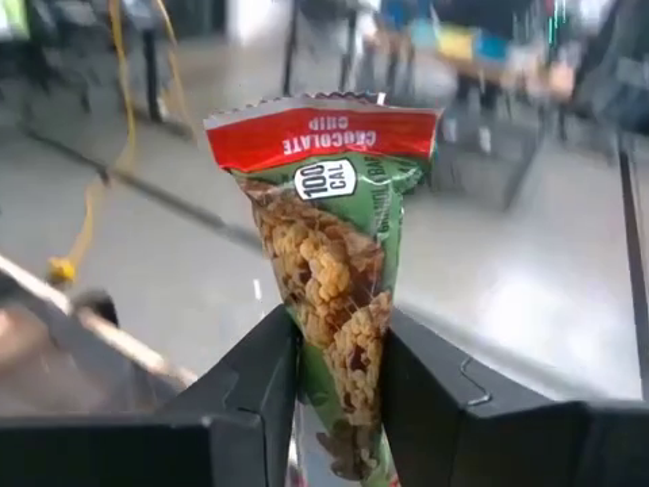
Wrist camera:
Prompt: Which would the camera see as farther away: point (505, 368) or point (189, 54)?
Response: Point (189, 54).

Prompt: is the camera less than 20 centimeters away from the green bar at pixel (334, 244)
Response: Yes.

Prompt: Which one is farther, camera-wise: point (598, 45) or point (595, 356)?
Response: Point (598, 45).

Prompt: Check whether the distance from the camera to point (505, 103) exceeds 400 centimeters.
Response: No.

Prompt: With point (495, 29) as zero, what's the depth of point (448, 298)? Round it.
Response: -83 centimeters.

